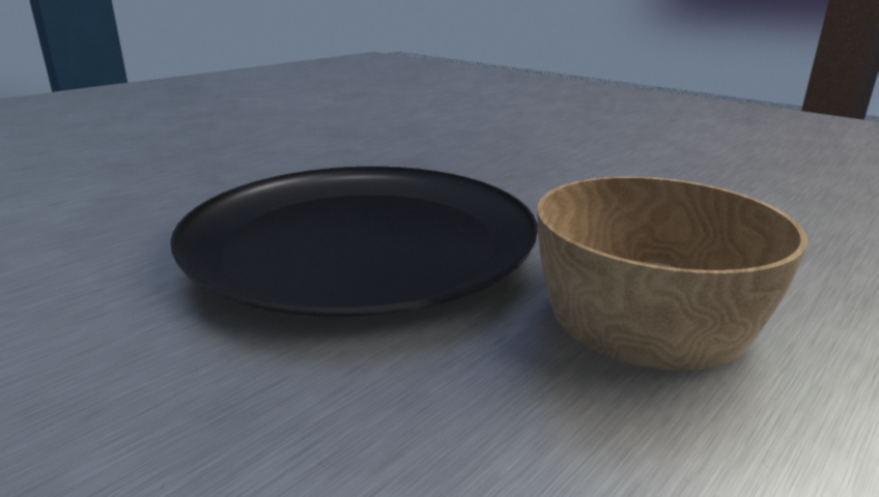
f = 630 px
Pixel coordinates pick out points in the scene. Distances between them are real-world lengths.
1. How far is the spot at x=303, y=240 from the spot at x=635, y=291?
Roughly 9.7 inches.
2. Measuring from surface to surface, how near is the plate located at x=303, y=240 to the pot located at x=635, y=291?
Roughly 0.6 inches.
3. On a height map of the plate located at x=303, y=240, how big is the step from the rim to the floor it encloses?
Roughly 0.7 inches.
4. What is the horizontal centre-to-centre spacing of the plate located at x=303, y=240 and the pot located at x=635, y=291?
Roughly 7.9 inches.
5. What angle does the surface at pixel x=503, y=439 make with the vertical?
Roughly 90°.
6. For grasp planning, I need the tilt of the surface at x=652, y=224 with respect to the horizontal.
Roughly 78°.
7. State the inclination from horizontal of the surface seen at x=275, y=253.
Roughly 0°.
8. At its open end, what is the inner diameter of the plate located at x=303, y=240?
Roughly 9.6 inches.
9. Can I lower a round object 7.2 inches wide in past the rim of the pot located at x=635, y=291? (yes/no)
No.
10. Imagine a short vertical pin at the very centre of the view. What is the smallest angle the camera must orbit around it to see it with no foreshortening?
Roughly 25°.
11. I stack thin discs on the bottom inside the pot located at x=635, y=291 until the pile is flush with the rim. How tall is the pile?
Roughly 2.1 inches.
